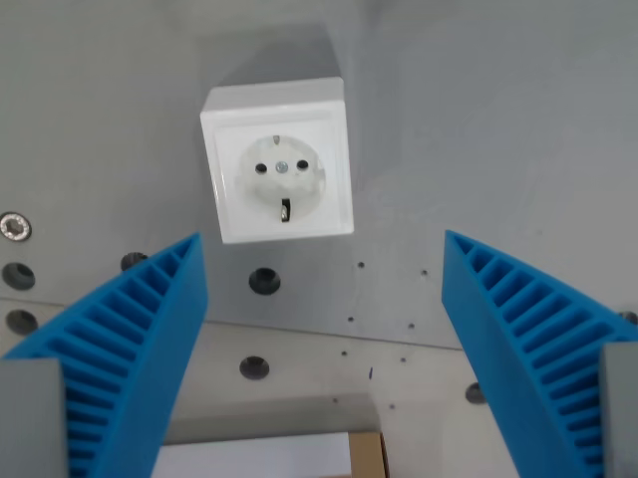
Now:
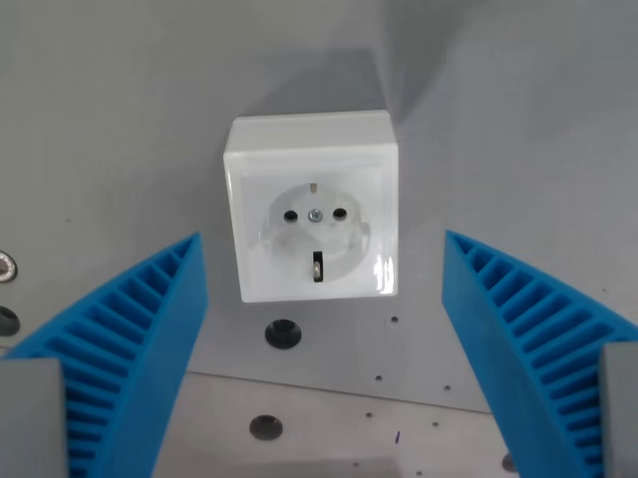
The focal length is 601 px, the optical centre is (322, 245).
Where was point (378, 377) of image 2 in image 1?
[350, 319]
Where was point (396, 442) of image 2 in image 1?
[369, 378]
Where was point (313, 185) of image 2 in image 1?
[276, 137]
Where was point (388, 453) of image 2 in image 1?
[363, 388]
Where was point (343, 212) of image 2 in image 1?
[305, 163]
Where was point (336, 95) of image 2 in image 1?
[297, 65]
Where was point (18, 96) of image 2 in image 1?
[27, 75]
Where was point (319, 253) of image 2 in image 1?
[287, 200]
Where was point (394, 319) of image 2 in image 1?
[360, 264]
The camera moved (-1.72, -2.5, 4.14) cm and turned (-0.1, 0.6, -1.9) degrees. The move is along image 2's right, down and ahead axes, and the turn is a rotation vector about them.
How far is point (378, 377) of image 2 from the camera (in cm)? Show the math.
Same point in image 1: (350, 319)
Lens distortion: small
With the camera's turn undone = (350, 319) rotated by (0.1, -0.6, 1.9) degrees = (341, 319)
Parallax in y = 319 - 377 = -58 px
Pixels from centre = 319 - 245 = 74 px
Depth = (focal length * move down - pixels from centre * move ahead) / parallax = (601 * (-2.5) - 74 * 4.14) / (-58) = (-1502.5 - 306.36) / (-58) = -1808.86 / (-58) = 31.2 cm
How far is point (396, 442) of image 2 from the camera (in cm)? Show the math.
Same point in image 1: (369, 378)
Lens distortion: small
With the camera's turn undone = (369, 378) rotated by (0.1, -0.6, 1.9) degrees = (358, 378)
Parallax in y = 378 - 442 = -64 px
Pixels from centre = 378 - 245 = 133 px
Depth = (focal length * move down - pixels from centre * move ahead) / parallax = (601 * (-2.5) - 133 * 4.14) / (-64) = (-1502.5 - 550.62) / (-64) = -2053.12 / (-64) = 32.1 cm
